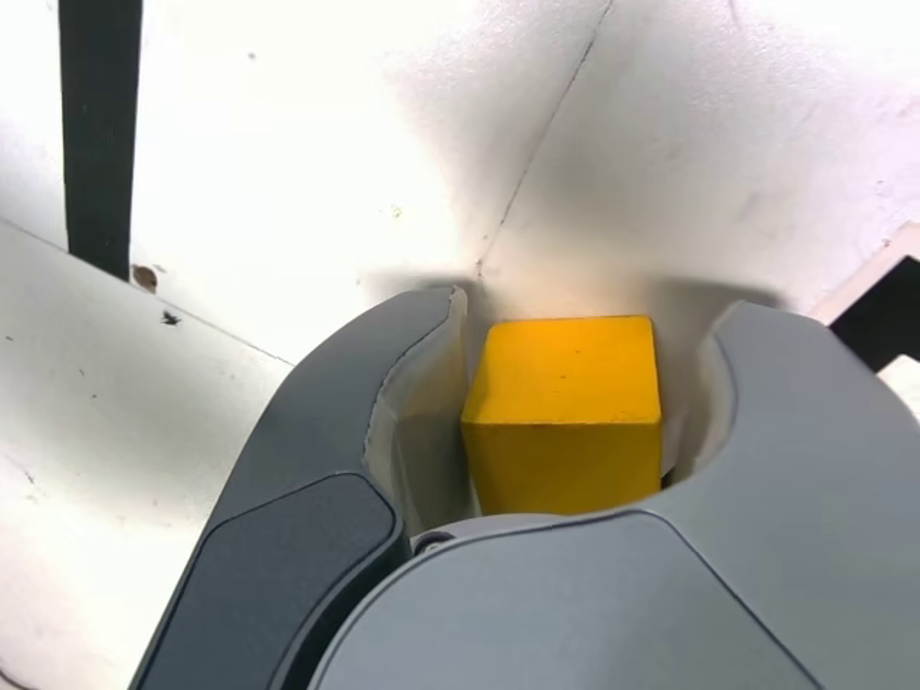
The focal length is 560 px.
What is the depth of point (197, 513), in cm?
23.4
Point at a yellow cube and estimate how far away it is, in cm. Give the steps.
Pixel: (564, 408)
Edges: (461, 421), (660, 412)
Span in the image = √((660 - 461)² + (421 - 412)²) = 199 px
Physical span ≈ 3.9 cm
Depth = focal length · physical span / span in the image = 560 · 3.9 / 199 = 11.0 cm
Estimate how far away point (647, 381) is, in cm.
11.6
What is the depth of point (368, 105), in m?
0.124
